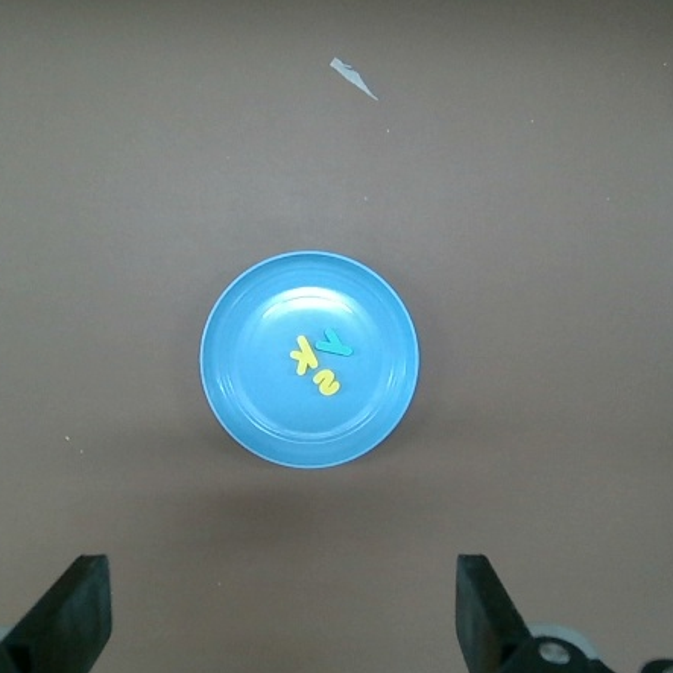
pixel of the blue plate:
(257, 394)
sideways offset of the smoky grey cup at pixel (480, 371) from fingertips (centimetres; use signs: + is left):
not in view
